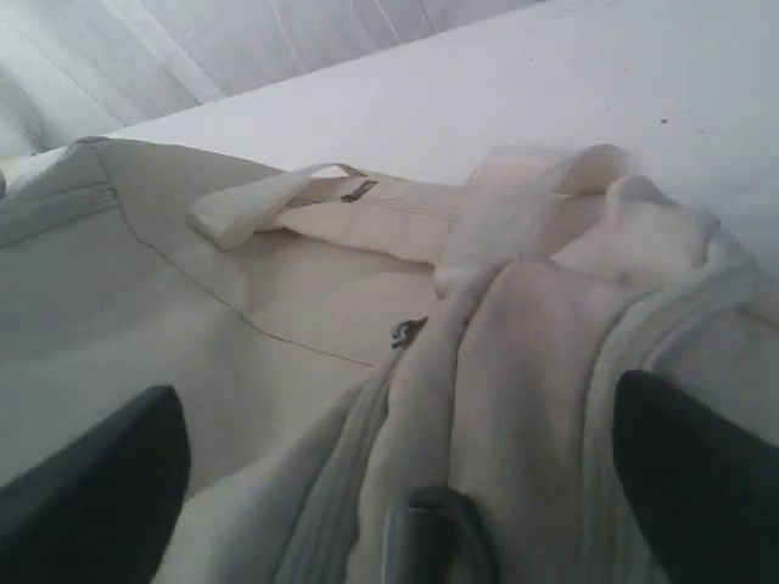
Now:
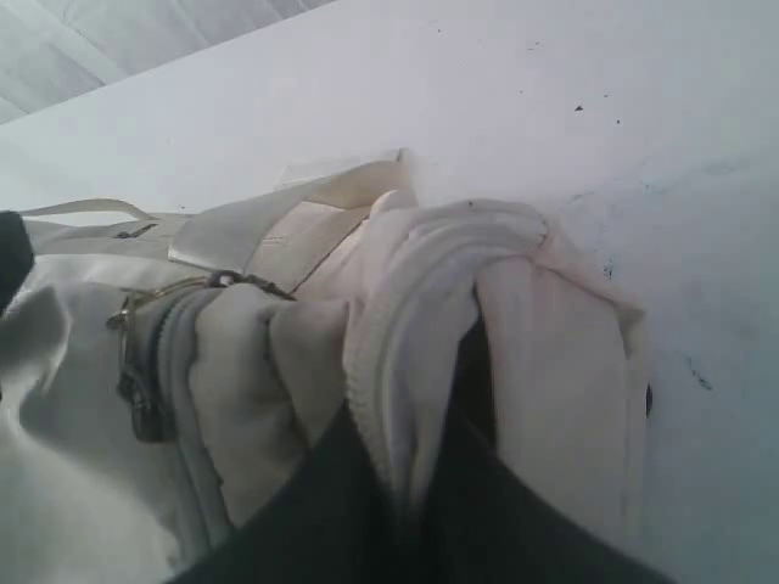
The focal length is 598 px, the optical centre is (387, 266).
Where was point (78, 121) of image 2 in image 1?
[187, 128]
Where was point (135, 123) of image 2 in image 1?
[242, 130]
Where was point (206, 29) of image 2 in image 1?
[306, 57]
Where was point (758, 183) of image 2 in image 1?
out of view
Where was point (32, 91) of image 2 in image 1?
[137, 108]
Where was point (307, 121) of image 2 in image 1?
[406, 126]
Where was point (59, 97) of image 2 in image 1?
[160, 115]
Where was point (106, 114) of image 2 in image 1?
[214, 123]
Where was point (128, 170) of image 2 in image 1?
hidden
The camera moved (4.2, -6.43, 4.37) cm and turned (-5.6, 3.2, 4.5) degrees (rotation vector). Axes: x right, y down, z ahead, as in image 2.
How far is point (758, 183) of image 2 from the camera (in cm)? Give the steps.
Same point in image 1: out of view, so can't triangulate
Depth ~ 30.1 cm
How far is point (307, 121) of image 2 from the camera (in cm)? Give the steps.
Same point in image 1: (406, 126)
Lens distortion: small
Without the rotation = (406, 126) rotated by (5.6, -3.2, -4.5) degrees = (359, 63)
Shift in y = 63 - 121 = -58 px
Pixels from centre = 63 - 266 = -203 px
Depth = (focal length * move down - pixels from centre * move ahead) / shift = (598 * (-6.43) - (-203) * 4.37) / (-58) = (-3845.14 - (-887.11)) / (-58) = -2958.03 / (-58) = 51.0 cm
